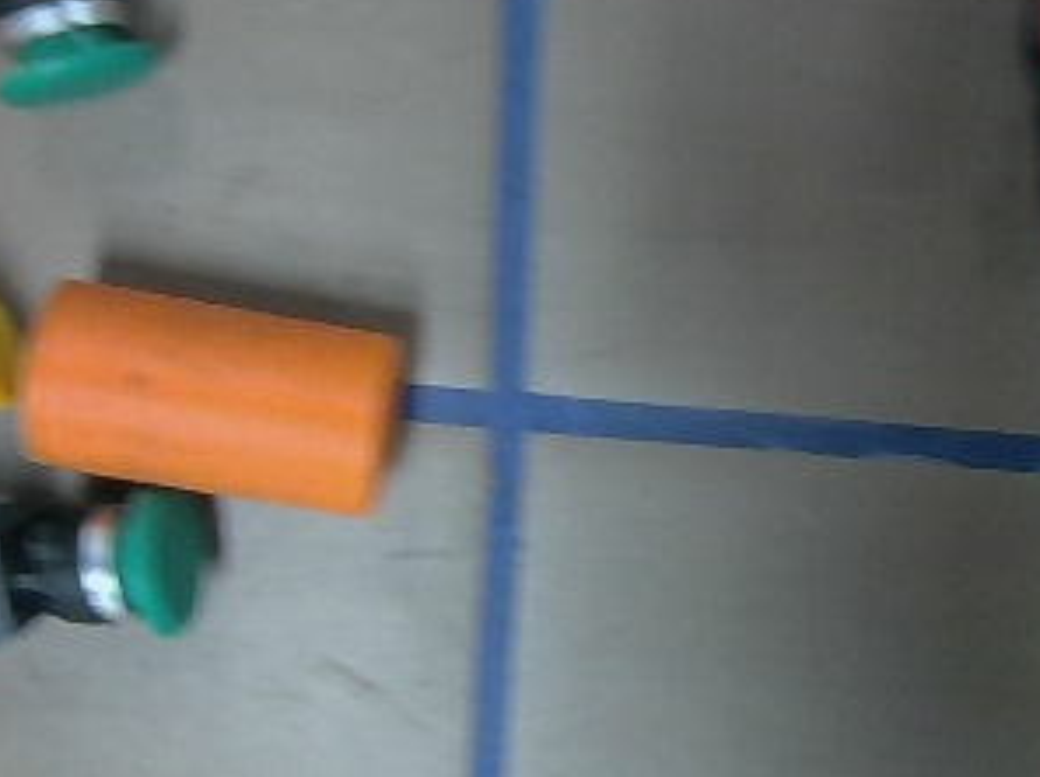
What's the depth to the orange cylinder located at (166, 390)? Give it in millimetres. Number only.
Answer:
378
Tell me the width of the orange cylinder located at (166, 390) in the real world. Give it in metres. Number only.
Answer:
0.043
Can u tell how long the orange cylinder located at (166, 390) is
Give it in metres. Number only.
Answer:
0.085
